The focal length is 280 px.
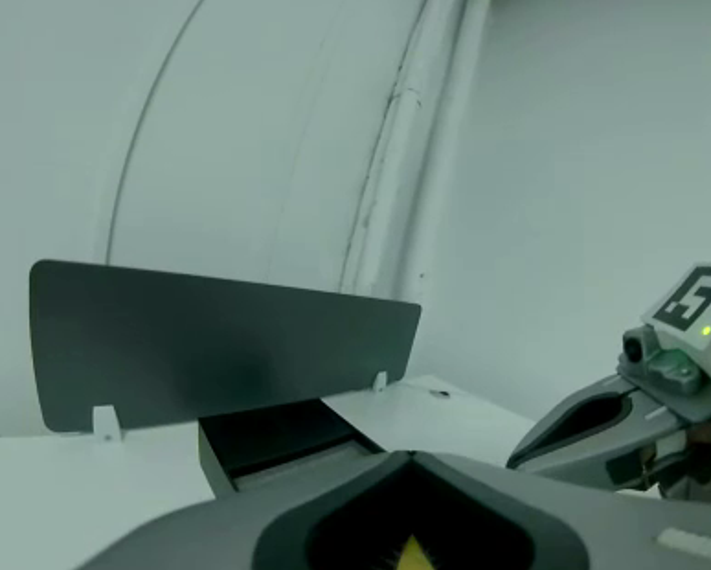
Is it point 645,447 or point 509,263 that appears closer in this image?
point 645,447

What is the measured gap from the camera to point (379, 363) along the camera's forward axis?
711mm

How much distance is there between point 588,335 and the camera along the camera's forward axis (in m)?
0.610

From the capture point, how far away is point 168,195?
17.69 inches

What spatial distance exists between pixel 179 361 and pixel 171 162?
0.330 m

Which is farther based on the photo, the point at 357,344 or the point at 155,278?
the point at 357,344

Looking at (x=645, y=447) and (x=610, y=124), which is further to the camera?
(x=610, y=124)

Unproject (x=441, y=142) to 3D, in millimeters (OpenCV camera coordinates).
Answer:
(260, -462, 816)

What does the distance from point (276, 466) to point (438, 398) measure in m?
0.574

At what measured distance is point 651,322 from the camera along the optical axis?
11.8cm

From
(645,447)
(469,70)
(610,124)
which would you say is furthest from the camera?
(469,70)

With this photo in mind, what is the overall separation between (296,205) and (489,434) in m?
0.712

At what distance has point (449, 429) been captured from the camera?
573mm

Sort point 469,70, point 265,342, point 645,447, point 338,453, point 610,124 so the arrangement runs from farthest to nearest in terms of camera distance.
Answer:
1. point 469,70
2. point 610,124
3. point 265,342
4. point 338,453
5. point 645,447

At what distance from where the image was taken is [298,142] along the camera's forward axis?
0.591 m

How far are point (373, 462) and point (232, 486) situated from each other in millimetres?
236

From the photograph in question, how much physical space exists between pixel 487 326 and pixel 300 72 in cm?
86.8

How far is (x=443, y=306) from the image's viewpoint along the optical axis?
946 mm

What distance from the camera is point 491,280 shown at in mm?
835

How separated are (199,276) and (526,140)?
3.348 ft

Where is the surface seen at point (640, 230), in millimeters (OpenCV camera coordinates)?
(795, -183, 540)

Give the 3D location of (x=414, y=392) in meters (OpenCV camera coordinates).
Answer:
(0.168, 0.318, 0.764)

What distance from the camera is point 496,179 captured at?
852 millimetres
